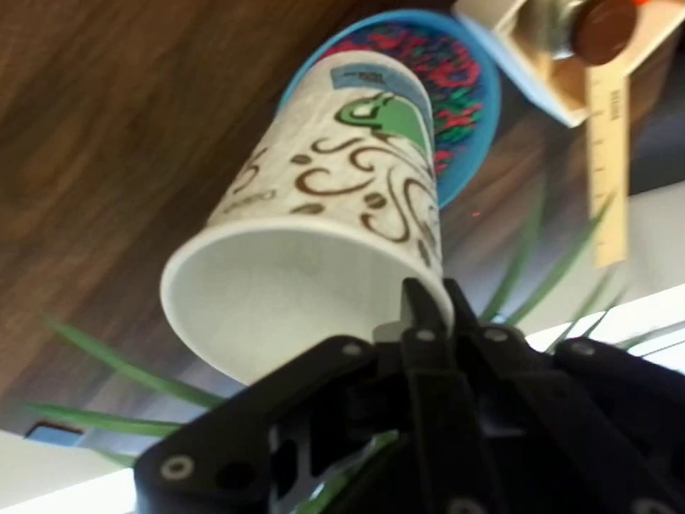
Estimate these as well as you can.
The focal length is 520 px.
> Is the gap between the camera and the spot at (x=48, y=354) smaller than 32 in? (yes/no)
Yes
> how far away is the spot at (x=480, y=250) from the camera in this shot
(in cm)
~57.7 cm
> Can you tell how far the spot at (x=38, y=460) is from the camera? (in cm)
~95.3 cm
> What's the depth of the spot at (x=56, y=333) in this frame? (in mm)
~471 mm
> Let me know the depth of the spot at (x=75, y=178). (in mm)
~388 mm
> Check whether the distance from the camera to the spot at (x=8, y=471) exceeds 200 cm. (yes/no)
No
